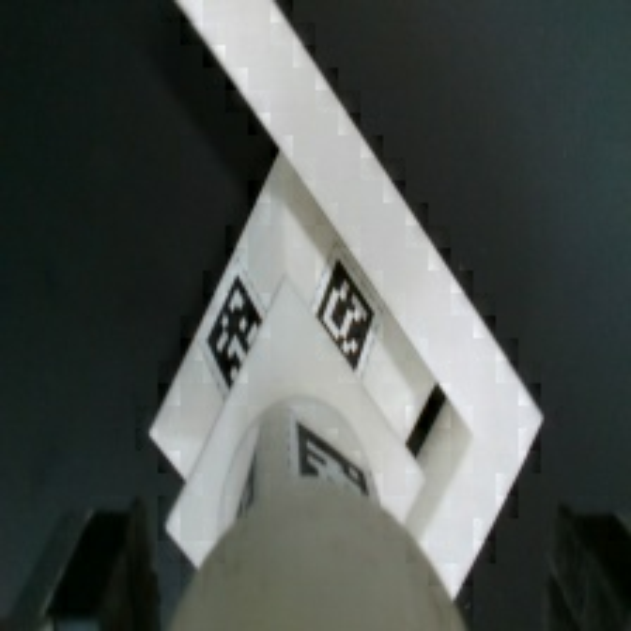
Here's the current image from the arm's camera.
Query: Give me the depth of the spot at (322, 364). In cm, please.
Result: 13.3 cm.
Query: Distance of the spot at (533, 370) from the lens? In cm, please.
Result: 20.2 cm.
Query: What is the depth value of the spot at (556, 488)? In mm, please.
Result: 209 mm.
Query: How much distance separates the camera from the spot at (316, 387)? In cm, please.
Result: 13.3 cm.
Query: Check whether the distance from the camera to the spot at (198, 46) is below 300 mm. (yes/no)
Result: Yes.
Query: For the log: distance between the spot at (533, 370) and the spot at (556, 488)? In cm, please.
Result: 3.5 cm.
